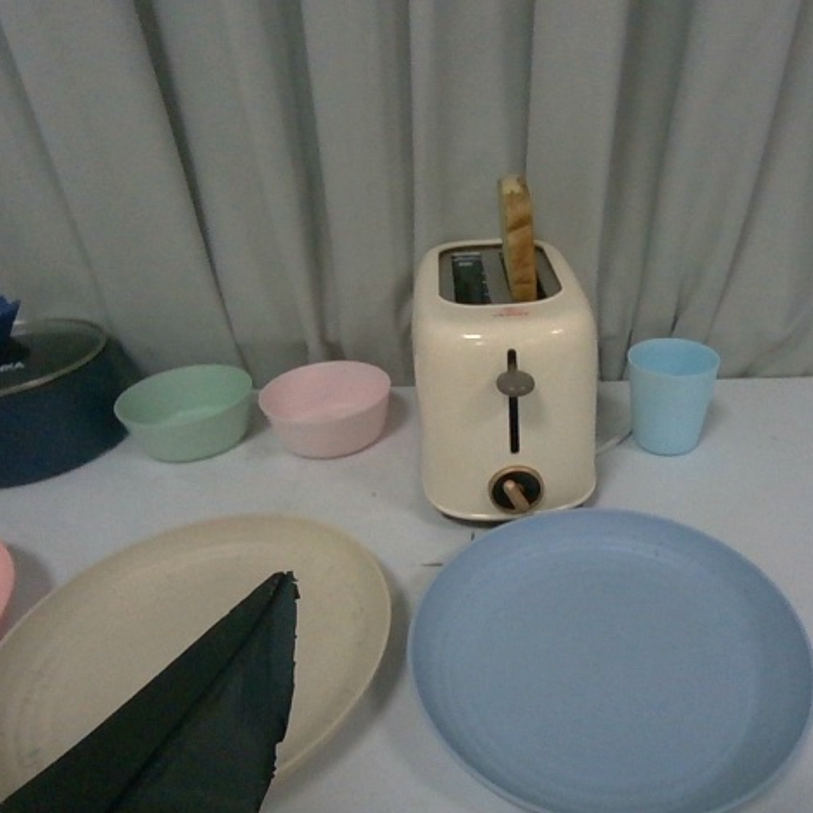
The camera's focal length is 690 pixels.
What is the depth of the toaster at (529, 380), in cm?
47.9
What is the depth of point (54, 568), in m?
0.49
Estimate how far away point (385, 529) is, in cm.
52.3
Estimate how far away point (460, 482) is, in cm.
49.9
